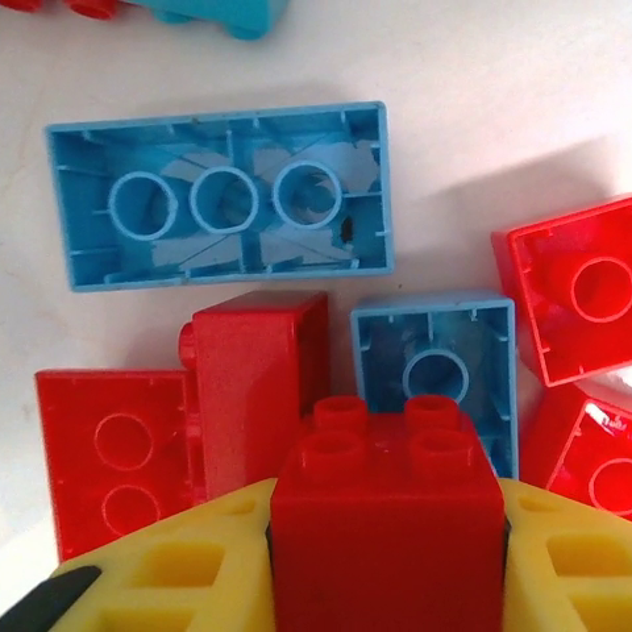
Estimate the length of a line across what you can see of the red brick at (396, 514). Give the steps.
True size ~ 3.0 cm
Edges: (271, 514), (504, 514)
Size in pixels = 504 - 271 = 233 px
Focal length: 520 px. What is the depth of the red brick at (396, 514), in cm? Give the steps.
Depth = focal length * true size / size in pixels = 520 * 3.0 / 233 = 6.7 cm
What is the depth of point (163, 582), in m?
0.064
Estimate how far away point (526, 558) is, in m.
0.063
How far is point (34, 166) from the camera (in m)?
0.121
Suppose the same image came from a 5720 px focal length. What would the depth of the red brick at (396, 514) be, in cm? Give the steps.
Depth = focal length * true size / size in pixels = 5720 * 3.0 / 233 = 73.6 cm
